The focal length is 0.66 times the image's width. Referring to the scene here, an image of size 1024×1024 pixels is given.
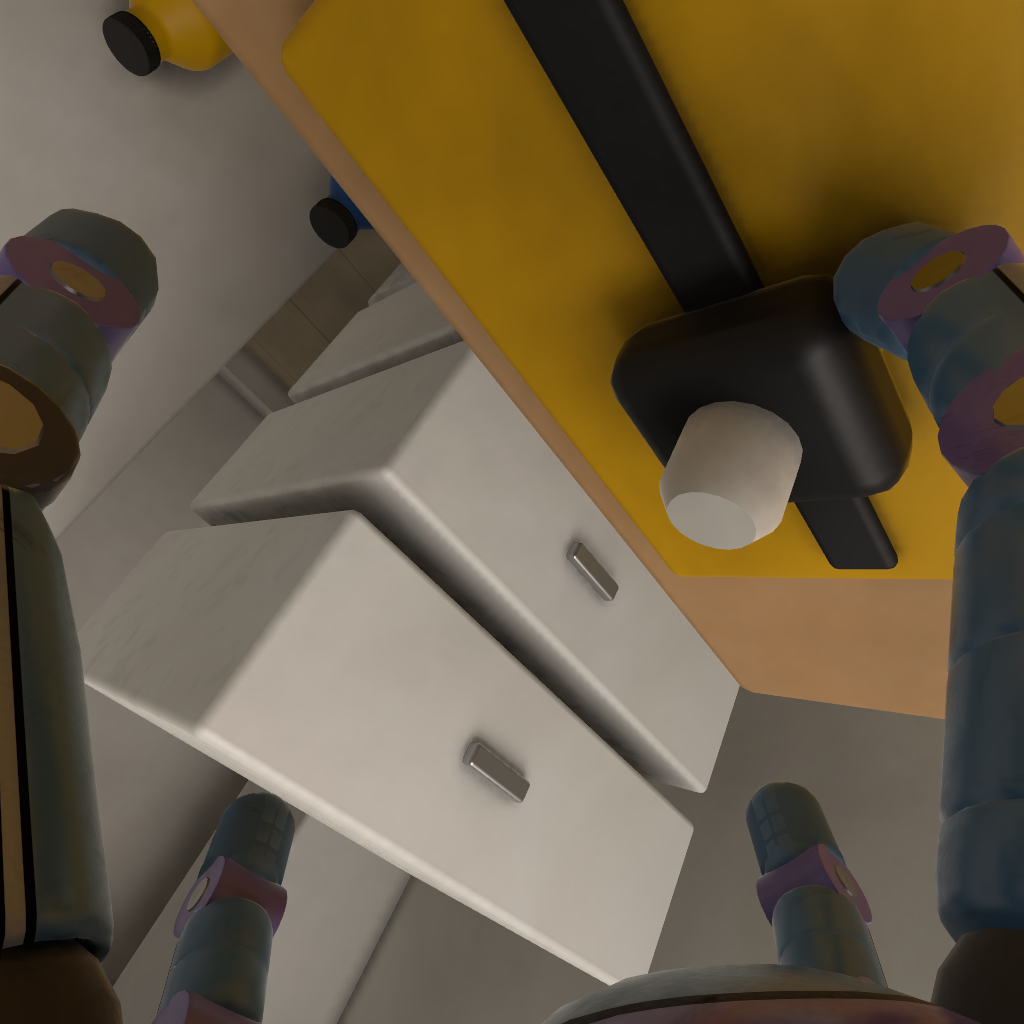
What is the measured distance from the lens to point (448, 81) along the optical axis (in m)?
0.155

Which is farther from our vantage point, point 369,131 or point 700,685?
point 700,685

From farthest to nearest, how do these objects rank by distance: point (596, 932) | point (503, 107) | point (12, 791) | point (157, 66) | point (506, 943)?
point (506, 943) > point (157, 66) > point (596, 932) > point (503, 107) > point (12, 791)

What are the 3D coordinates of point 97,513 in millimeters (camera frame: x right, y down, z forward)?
(-1110, 4, 1846)

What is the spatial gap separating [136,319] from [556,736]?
71.2 centimetres

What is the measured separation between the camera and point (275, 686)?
54.4 cm

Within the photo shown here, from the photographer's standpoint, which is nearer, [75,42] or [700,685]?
[700,685]

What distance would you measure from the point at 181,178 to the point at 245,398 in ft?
3.521

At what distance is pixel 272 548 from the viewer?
65.8 centimetres

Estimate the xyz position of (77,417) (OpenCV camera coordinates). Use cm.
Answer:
(-5.8, -1.3, 9.2)

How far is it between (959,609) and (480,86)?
143mm

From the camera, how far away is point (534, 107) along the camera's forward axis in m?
0.150

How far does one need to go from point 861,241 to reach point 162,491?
2113 mm

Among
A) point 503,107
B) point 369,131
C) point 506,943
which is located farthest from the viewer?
point 506,943

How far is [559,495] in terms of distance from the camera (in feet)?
2.573

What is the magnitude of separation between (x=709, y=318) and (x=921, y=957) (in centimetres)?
128.1

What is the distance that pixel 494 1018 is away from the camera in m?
1.377

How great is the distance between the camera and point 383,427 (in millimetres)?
700

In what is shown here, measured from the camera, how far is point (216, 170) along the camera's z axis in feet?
3.812

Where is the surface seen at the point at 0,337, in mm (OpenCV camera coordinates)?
(-64, -22, 86)

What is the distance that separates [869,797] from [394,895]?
1.139 meters

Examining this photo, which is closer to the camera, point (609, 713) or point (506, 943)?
point (609, 713)

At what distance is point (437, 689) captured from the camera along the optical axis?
65.2 cm
